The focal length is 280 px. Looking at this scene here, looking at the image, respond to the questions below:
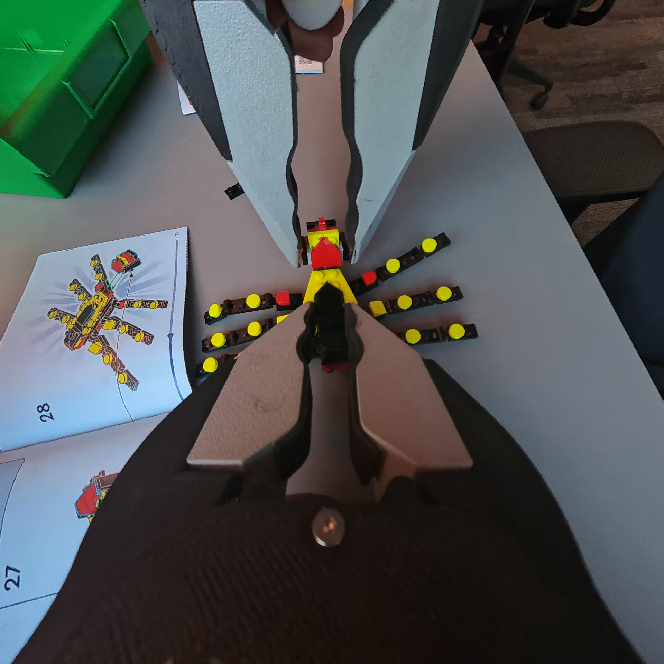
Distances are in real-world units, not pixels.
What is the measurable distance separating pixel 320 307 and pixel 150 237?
0.14 meters

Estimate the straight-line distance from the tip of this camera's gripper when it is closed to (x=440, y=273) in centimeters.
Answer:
8.3

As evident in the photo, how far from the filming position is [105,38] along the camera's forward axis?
21.0cm

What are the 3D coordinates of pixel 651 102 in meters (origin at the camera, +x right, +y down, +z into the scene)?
(1.544, -1.111, 1.347)

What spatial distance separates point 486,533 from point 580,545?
0.14m

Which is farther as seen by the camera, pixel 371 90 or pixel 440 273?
pixel 440 273

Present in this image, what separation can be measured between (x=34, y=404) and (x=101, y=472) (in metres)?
0.06

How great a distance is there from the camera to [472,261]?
18.7 cm

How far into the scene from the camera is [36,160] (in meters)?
0.18

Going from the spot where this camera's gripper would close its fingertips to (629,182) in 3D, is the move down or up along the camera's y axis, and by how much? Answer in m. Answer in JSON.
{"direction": "up", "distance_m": 0.132}

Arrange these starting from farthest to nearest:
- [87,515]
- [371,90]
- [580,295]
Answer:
[580,295], [87,515], [371,90]

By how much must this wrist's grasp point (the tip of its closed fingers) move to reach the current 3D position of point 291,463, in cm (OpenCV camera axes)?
(-1.0, 5.0, -7.9)

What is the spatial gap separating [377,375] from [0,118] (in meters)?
0.40

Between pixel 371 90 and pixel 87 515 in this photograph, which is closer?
pixel 371 90

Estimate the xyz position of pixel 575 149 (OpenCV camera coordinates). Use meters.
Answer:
(0.249, -0.186, 0.285)

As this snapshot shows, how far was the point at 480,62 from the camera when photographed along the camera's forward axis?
10.54 inches

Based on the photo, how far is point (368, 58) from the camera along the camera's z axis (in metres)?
0.09

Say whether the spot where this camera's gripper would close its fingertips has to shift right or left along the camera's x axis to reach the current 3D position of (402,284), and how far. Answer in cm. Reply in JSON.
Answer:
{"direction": "right", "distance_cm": 4.6}

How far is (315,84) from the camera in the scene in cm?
25.9

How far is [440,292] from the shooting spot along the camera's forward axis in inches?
6.44

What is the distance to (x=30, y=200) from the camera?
0.701 ft

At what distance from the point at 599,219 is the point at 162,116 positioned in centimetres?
150.5

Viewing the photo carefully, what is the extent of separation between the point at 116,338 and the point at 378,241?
17.3cm

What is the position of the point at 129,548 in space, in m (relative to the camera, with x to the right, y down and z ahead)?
(-0.037, 0.039, 0.050)

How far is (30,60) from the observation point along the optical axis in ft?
0.92

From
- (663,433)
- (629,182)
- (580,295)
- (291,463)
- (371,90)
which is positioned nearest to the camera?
(291,463)
